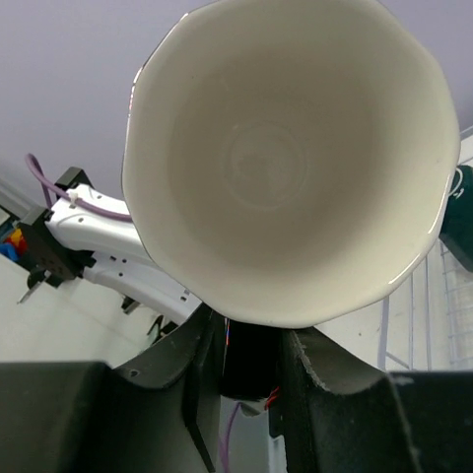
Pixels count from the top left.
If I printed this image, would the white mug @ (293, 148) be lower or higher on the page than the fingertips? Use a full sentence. The white mug @ (293, 148) is higher in the image.
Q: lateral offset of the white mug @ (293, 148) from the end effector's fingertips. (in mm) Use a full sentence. The left/right gap between the gripper fingers and the white mug @ (293, 148) measures 15 mm to the right.
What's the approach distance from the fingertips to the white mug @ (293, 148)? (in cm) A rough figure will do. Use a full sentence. The axial distance from the jaws to the white mug @ (293, 148) is 2 cm.
